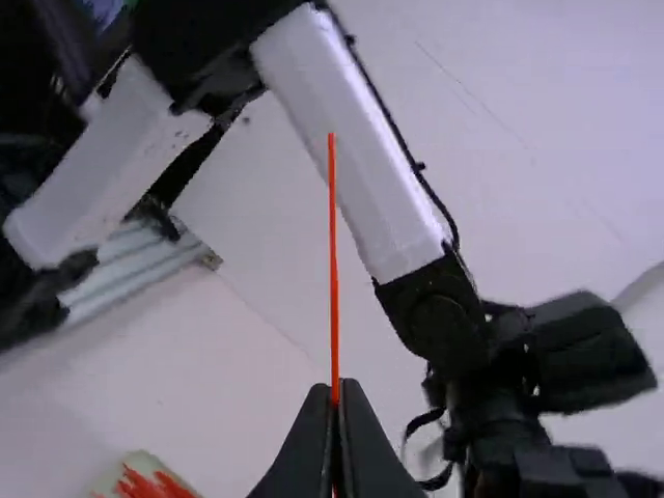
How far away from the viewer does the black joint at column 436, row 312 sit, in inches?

9.8 inches

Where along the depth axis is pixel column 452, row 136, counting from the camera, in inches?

28.9 inches

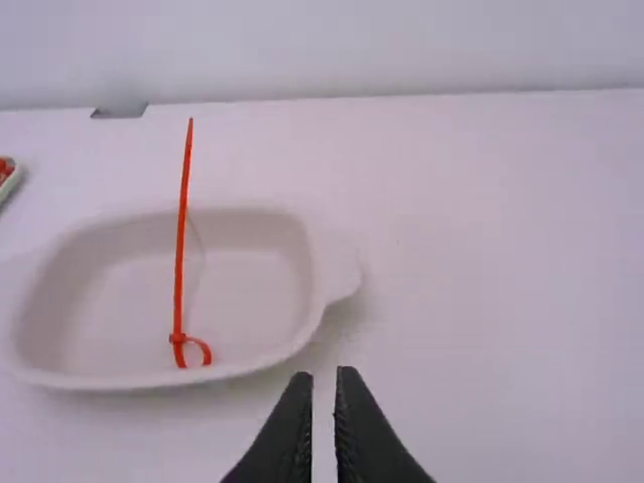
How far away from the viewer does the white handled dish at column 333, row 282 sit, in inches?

9.9 inches

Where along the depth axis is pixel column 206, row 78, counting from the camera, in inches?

19.9 inches

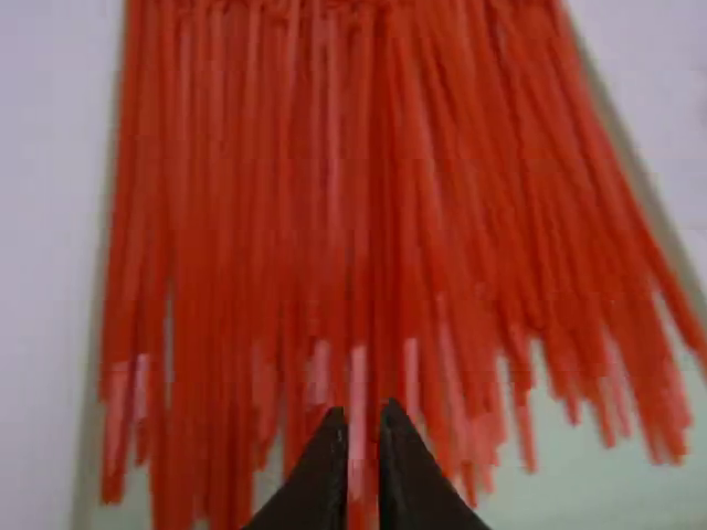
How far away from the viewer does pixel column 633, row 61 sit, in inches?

10.8 inches

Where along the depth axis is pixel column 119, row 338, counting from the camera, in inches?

6.5 inches

